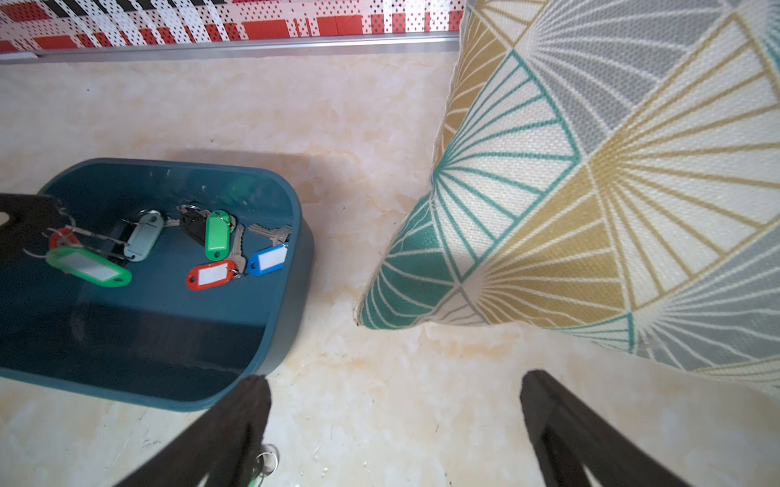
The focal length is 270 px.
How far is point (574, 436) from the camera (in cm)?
7.3
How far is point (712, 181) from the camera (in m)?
0.11
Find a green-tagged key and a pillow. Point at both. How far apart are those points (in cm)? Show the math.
Green-tagged key: at (217, 222), depth: about 27.2 cm
Pillow: at (591, 224), depth: about 12.0 cm
Offset in the image plane: about 26.2 cm
Depth offset = 27.2 - 12.0 = 15.2 cm
Total distance = sqrt(offset in the image plane^2 + depth offset^2) = sqrt(26.2^2 + 15.2^2) = 30.3 cm
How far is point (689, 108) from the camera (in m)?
0.11
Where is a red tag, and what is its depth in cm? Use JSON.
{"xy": [212, 274], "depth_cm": 25.9}
